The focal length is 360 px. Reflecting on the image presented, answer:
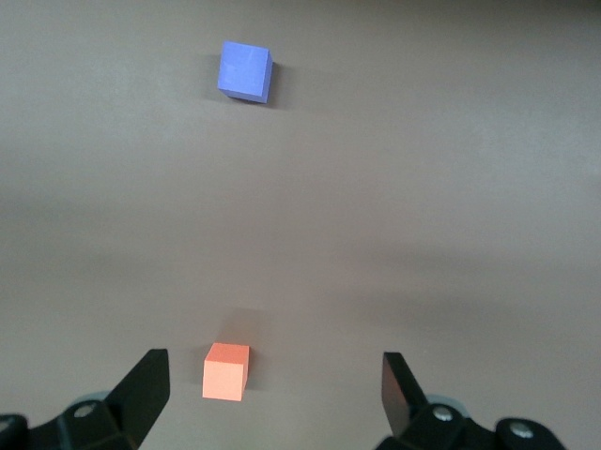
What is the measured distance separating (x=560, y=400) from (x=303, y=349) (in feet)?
1.491

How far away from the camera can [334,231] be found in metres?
0.570

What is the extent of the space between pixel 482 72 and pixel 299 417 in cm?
63.0

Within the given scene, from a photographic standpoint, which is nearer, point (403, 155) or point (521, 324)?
point (403, 155)

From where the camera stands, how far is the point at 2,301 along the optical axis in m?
0.591

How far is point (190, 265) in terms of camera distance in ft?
1.906

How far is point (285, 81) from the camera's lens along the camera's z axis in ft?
1.739

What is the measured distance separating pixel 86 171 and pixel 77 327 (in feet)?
0.860

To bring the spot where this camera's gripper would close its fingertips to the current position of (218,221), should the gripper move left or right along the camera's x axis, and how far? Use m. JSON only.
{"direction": "left", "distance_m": 0.121}

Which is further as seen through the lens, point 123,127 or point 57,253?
point 57,253

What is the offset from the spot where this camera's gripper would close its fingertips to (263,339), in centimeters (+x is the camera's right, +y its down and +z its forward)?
(-5.5, 12.9, 44.0)

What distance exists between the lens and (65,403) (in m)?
0.625

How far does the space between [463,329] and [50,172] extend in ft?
2.311

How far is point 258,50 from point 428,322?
48.6 centimetres

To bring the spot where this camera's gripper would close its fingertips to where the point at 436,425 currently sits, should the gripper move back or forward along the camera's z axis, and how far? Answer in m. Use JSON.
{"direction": "back", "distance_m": 0.065}

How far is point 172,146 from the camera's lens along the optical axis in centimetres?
54.7

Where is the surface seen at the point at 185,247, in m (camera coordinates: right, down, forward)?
(-0.186, 0.033, 0.575)

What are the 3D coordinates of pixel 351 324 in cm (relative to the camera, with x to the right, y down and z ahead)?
(8.0, 16.2, 59.9)

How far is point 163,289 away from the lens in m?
0.588

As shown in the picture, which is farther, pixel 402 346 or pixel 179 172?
pixel 402 346

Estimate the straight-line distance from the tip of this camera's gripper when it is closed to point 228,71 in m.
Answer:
0.411

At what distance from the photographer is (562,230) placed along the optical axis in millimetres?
570

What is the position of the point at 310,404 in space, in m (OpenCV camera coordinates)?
(0.013, 0.309, 0.626)

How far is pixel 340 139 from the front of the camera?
0.545m

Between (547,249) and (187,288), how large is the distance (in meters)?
0.582
